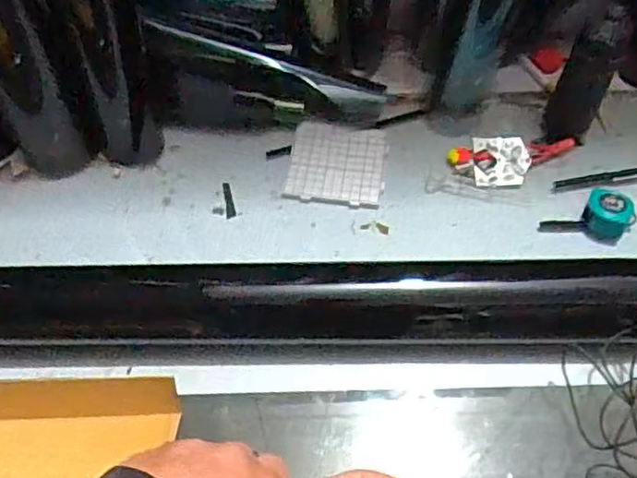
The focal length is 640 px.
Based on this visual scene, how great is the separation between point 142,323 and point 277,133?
361 millimetres

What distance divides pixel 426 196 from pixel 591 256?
9.85 inches

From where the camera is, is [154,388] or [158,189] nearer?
[154,388]

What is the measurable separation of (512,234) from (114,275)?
1.943 feet

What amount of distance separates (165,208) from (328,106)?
303 millimetres

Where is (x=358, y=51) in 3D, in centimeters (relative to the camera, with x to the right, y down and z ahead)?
(6.5, -30.5, 103.7)

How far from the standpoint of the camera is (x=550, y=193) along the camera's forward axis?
3.145 feet

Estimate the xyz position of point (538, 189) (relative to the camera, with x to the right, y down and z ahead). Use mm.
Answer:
(331, -74, 960)

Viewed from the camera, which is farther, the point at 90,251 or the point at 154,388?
the point at 90,251

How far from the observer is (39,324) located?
3.136ft

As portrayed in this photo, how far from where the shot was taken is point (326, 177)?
97.0 cm

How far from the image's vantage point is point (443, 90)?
39.56 inches

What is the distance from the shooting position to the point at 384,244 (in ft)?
3.035

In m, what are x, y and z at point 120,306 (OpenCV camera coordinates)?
(-0.295, 0.101, 0.950)

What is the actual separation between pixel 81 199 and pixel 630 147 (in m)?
0.847

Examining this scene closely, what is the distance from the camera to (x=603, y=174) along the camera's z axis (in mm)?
968

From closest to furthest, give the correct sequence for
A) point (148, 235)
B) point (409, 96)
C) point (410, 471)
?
point (410, 471)
point (148, 235)
point (409, 96)

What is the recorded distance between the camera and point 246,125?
40.30 inches

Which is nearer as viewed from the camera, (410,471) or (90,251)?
(410,471)

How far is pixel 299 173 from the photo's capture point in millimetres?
973

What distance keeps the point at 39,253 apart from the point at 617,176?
34.39 inches

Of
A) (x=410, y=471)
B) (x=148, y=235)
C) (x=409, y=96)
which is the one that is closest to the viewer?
(x=410, y=471)

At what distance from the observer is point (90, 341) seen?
96.3cm
